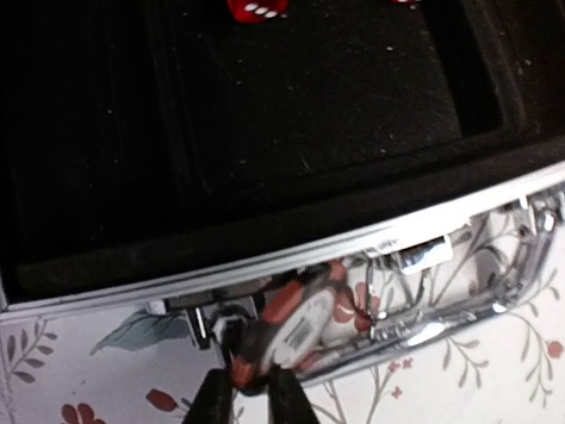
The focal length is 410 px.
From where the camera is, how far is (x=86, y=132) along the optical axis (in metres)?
0.101

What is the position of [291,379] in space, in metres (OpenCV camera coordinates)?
(0.002, 0.038, 0.088)

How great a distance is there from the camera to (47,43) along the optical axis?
0.101 meters

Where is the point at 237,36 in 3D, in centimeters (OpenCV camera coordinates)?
(-1.3, -5.2, 11.3)

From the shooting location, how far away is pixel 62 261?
7.8cm

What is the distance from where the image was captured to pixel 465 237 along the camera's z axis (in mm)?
128

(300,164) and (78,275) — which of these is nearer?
(78,275)

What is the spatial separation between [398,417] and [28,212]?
13.0cm

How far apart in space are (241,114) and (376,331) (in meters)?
0.077

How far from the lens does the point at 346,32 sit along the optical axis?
0.119 metres

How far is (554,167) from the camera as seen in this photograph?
3.61 inches

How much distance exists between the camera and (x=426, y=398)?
0.406ft

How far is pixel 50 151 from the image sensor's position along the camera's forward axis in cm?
9.8

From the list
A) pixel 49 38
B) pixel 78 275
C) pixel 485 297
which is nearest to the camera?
pixel 78 275

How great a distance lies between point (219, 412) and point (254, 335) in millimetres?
20

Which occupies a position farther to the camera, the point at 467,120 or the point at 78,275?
the point at 467,120

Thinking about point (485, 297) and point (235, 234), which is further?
point (485, 297)

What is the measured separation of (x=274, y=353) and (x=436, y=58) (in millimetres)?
103

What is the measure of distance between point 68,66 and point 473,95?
0.125m

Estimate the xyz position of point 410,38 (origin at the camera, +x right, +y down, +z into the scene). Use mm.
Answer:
(43, -56, 122)

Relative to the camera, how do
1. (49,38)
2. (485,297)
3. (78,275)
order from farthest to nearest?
(485,297) → (49,38) → (78,275)

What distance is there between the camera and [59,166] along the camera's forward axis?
0.323 feet

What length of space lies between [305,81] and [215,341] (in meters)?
0.080
